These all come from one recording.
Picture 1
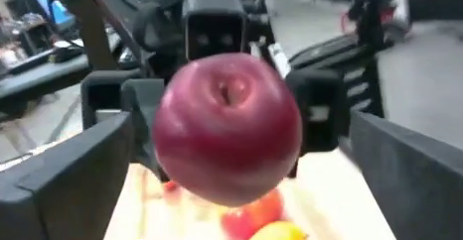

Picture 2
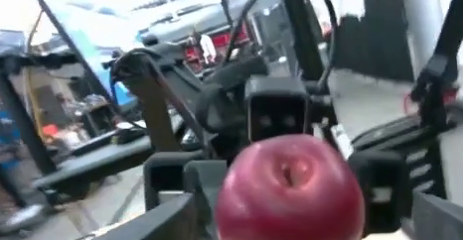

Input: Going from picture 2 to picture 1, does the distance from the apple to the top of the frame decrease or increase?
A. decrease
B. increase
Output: A.
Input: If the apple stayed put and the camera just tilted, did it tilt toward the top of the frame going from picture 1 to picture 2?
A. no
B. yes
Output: B.
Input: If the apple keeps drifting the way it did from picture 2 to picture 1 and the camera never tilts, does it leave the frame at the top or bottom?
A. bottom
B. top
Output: B.
